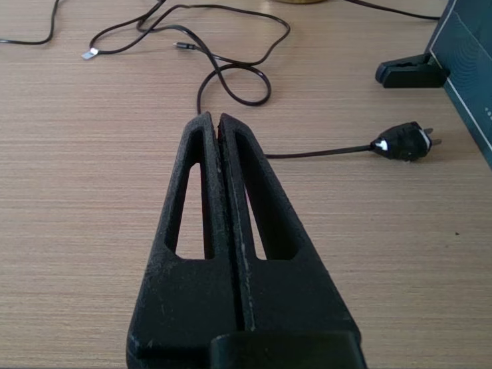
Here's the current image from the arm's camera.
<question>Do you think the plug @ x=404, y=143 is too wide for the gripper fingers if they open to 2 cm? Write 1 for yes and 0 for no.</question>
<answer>1</answer>
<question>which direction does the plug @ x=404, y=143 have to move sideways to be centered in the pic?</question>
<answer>Left</answer>
